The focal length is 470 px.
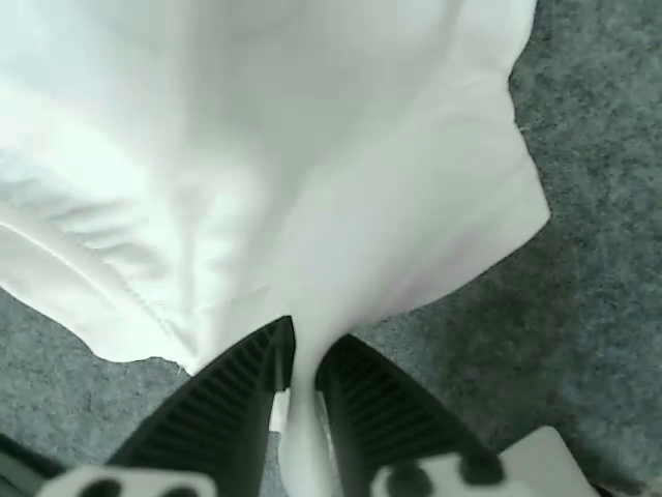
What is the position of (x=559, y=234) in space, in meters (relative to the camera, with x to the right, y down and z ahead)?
(0.085, -0.005, 0.176)

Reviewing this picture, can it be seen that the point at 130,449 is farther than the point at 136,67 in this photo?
No

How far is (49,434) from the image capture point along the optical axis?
0.225 m

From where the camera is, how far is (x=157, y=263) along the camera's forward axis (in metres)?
0.175

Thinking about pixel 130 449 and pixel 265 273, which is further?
pixel 265 273

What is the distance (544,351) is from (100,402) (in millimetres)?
197

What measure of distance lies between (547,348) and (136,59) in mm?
186

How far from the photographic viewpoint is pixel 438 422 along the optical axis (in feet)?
0.291

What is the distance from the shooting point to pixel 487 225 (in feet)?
0.538

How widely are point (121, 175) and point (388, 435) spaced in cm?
13.1

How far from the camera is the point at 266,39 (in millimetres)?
150

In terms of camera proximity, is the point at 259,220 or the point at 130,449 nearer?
the point at 130,449

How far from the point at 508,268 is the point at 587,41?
82 millimetres

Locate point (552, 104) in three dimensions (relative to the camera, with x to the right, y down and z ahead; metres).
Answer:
(0.076, -0.049, 0.160)

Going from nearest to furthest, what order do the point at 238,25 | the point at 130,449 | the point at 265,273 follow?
the point at 130,449 < the point at 238,25 < the point at 265,273

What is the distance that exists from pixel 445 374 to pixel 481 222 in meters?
0.071

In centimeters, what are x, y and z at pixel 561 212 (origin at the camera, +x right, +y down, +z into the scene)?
(8.5, -1.3, 17.3)

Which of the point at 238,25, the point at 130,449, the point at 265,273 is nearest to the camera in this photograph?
the point at 130,449

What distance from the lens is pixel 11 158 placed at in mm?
167

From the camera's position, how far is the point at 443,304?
188 mm

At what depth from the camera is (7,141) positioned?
6.50 inches

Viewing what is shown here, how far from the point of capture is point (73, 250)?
175mm

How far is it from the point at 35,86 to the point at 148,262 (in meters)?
0.070
